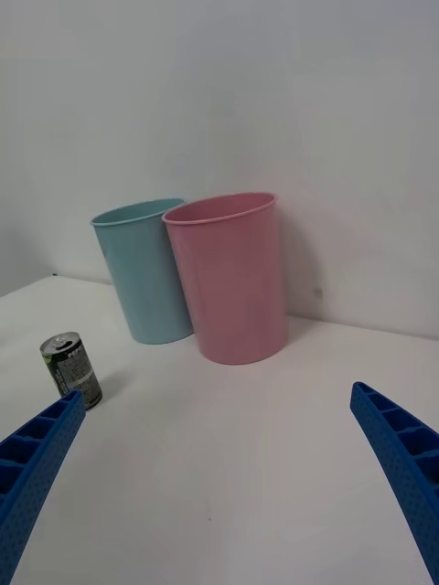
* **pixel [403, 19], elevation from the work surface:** 39 cm
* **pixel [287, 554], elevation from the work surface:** 0 cm
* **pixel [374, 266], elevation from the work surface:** 10 cm
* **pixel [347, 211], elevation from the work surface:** 18 cm
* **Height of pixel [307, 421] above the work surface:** 0 cm
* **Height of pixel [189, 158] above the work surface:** 28 cm
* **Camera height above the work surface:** 32 cm
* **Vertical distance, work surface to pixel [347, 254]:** 12 cm
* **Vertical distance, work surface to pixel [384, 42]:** 38 cm
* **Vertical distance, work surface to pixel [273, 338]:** 3 cm
